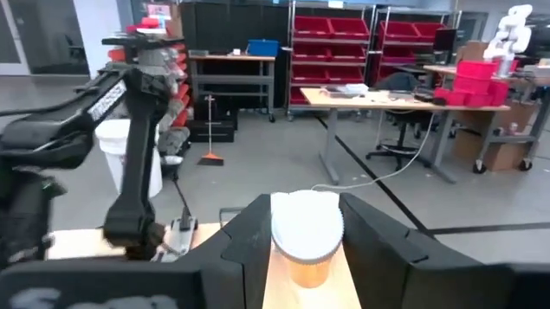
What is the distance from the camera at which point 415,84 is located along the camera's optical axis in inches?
118.30

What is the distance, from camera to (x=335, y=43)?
4265 mm

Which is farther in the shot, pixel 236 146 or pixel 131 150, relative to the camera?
pixel 236 146

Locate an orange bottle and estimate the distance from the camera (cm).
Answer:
(307,237), 9.5 cm

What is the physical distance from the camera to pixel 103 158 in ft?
9.630

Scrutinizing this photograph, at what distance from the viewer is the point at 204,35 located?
4118 millimetres

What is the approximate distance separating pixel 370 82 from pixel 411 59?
0.720 m

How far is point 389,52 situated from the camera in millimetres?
4409

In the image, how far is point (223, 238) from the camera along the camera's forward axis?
6.8 cm

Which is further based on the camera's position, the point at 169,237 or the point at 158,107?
the point at 169,237

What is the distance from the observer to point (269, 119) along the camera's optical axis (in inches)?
175.91

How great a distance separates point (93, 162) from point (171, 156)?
2.931 ft

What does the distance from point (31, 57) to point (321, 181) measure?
18.906 ft

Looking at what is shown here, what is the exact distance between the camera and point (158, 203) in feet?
7.315

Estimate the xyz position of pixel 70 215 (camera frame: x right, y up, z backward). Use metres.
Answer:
(-1.509, -0.447, -2.049)

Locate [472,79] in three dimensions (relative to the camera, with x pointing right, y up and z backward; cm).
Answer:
(171.5, 65.5, -239.8)

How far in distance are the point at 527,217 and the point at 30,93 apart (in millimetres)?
6469

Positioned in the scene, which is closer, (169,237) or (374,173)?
(169,237)
